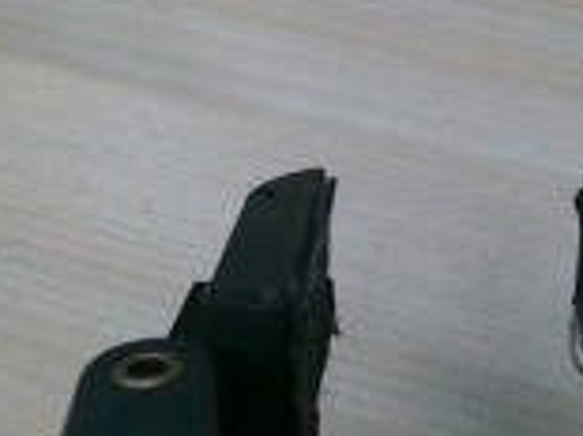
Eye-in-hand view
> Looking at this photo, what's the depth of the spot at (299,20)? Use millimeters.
~181 mm
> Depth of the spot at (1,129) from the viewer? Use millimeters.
~180 mm
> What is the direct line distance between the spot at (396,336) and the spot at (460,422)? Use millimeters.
~18 mm
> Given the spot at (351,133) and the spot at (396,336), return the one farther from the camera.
the spot at (351,133)
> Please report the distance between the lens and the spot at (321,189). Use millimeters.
~96 mm
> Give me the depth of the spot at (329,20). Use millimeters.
~179 mm
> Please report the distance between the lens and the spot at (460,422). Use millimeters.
~132 mm
